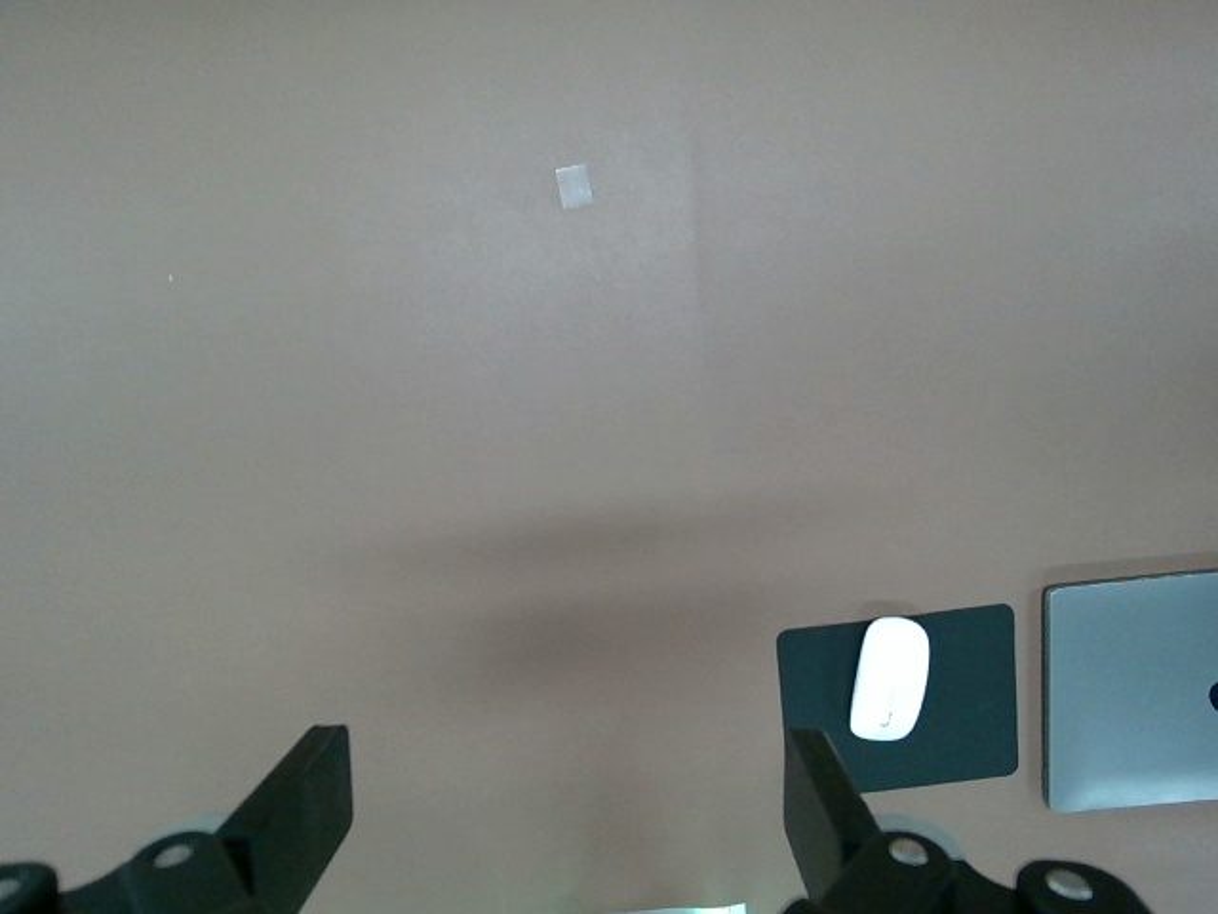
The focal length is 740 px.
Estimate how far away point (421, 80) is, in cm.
55.8
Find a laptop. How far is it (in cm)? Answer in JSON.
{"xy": [1135, 688], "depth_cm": 64.1}
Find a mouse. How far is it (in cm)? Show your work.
Location: (891, 680)
Edge pixels: (882, 741), (900, 617)
Size in pixels = √((900 - 882)² + (741 - 617)²) = 125 px
Physical size ≈ 11.2 cm
Distance from the camera = focal length · physical size / size in pixels = 740 · 11.2 / 125 = 66.3 cm
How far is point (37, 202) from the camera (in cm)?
57.1
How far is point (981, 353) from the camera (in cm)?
59.8
